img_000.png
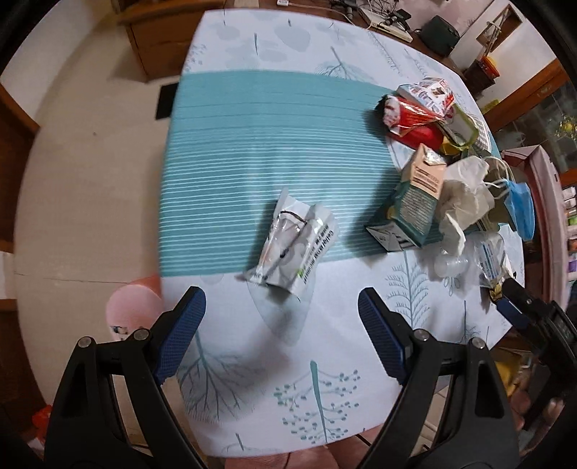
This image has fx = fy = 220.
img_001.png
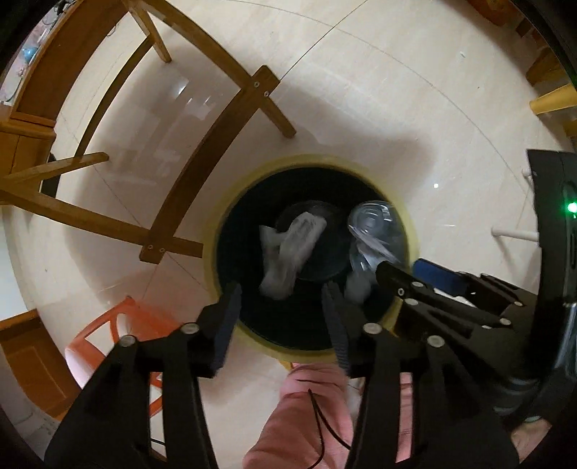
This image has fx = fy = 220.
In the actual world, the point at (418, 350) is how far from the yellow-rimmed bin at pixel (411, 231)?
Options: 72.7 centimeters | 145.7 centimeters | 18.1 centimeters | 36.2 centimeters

18.1 centimeters

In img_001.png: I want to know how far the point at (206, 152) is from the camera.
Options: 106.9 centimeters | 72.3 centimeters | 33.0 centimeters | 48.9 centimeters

33.0 centimeters

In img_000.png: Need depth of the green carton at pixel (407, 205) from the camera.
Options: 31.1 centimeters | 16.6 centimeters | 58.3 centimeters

16.6 centimeters

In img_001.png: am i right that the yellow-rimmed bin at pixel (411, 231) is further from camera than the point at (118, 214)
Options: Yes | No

No

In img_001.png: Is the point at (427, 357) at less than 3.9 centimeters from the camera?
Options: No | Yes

No

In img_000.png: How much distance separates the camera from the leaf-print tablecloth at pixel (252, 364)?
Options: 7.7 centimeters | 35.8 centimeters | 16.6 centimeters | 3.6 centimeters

16.6 centimeters

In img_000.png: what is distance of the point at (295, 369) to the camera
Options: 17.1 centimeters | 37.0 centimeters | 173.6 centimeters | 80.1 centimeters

17.1 centimeters

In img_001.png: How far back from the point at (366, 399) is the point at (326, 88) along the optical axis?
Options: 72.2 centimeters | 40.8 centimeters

40.8 centimeters

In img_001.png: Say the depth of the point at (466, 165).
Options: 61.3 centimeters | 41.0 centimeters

41.0 centimeters

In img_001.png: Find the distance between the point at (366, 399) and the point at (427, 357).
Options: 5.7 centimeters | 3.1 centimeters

3.1 centimeters

